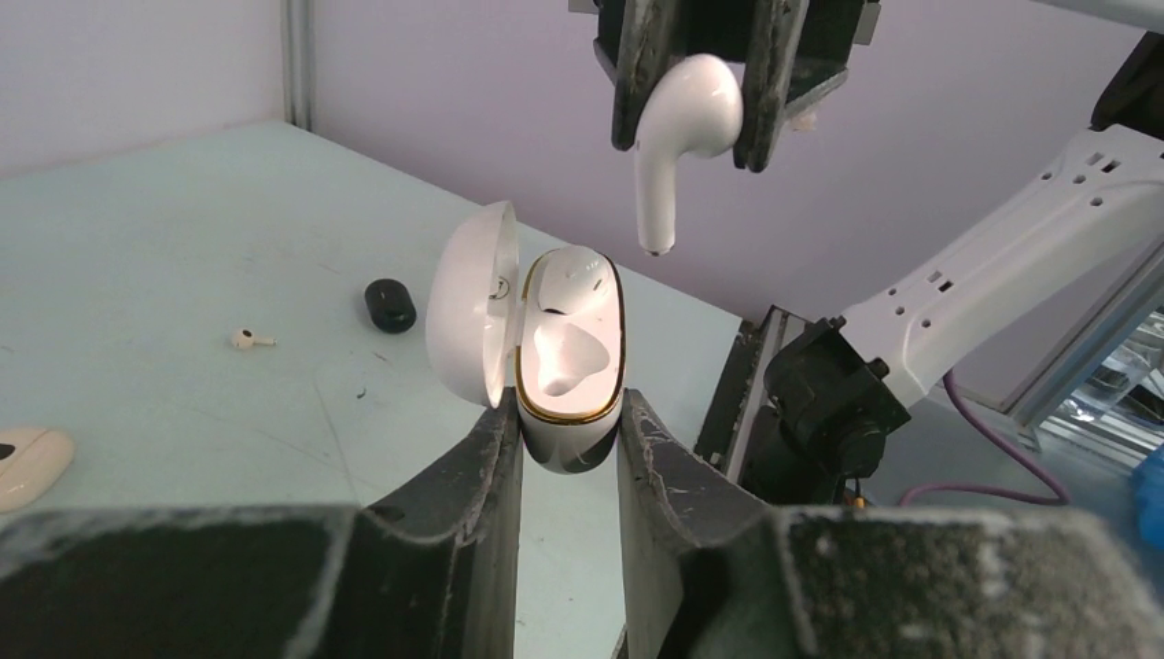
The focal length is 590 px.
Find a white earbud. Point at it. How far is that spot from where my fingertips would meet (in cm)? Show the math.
Where the fingertips would meet: pixel (576, 401), depth ≈ 14.9 cm
White earbud: pixel (692, 113), depth ≈ 8.4 cm
Ahead = object depth - fingertip depth = 8.4 - 14.9 = -6.5 cm
Right of the fingertips ≈ 1.8 cm
Down from the fingertips ≈ -4.9 cm
Straight-line distance = √(ahead² + right² + down²) = √((-6.5)² + 1.8² + (-4.9)²) = 8.3 cm
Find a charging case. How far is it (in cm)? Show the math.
Location: (486, 323)
Edge pixels: (434, 281), (622, 389)
Size in the image = √((622 - 434)² + (389 - 281)²) = 217 px
Physical size ≈ 4.3 cm
Distance = focal length · physical size / size in the image = 590 · 4.3 / 217 = 11.7 cm
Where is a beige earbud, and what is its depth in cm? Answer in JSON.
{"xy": [245, 339], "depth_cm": 46.6}
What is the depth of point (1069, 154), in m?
0.349
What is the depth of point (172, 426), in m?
0.396
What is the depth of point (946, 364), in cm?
37.1
